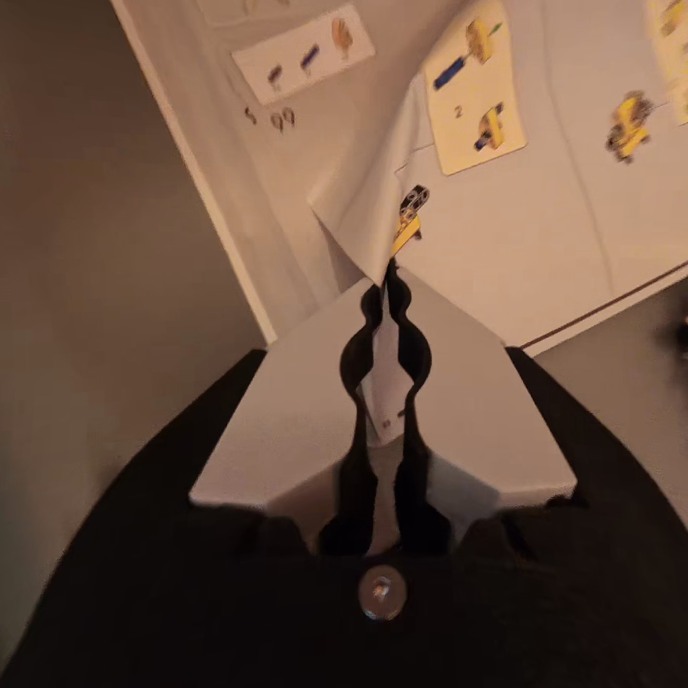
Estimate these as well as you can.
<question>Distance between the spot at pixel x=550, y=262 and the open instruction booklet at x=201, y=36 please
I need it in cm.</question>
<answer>17.0</answer>
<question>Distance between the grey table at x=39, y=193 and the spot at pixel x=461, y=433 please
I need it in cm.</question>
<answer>14.6</answer>
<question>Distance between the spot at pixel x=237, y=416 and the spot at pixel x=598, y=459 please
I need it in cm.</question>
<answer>6.6</answer>
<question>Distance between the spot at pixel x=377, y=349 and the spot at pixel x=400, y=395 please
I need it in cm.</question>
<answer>2.2</answer>
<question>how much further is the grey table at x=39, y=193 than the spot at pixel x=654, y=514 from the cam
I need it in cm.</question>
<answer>7.7</answer>
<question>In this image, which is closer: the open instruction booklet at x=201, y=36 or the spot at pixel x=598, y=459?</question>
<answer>spot at pixel x=598, y=459</answer>
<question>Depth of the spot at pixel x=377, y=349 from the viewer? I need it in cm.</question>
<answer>16.7</answer>
